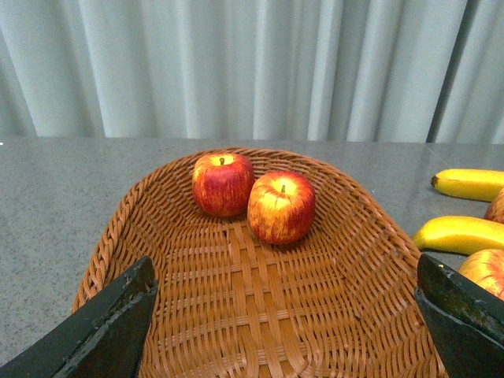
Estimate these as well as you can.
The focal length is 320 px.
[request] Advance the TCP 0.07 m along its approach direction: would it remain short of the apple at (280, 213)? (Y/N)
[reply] Y
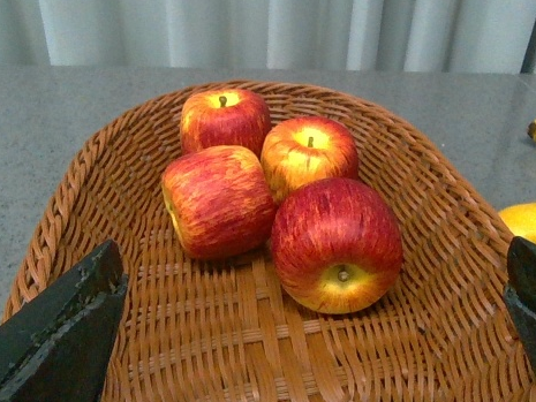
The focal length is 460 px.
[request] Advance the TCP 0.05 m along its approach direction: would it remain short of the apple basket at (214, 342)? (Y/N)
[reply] Y
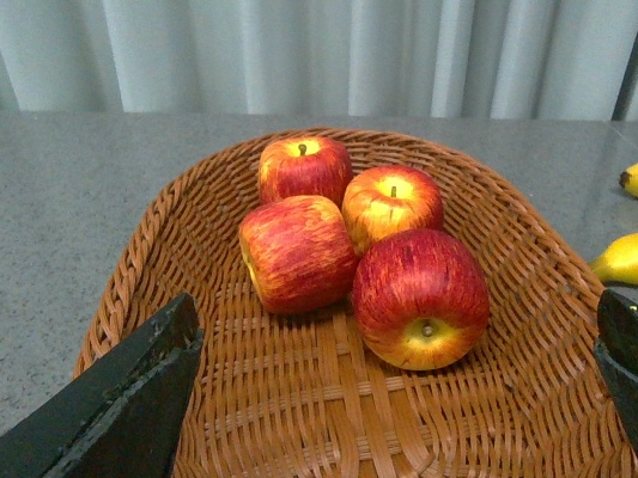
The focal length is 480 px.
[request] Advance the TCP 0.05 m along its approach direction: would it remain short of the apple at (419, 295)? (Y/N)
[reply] Y
